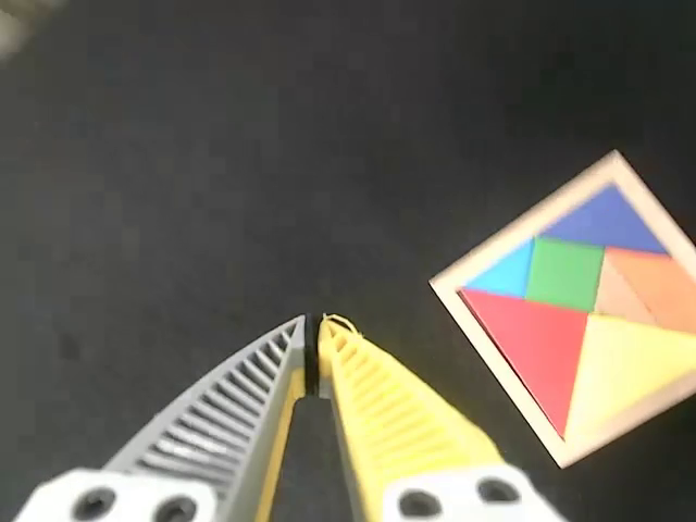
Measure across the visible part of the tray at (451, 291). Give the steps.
Physical size ≈ 12.6 cm
Edges: (525, 213), (663, 409)
Size in pixels = √((663 − 525)² + (409 − 213)²) = 240 px
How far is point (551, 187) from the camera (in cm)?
27.8
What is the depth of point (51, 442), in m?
0.365
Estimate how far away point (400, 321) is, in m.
0.300
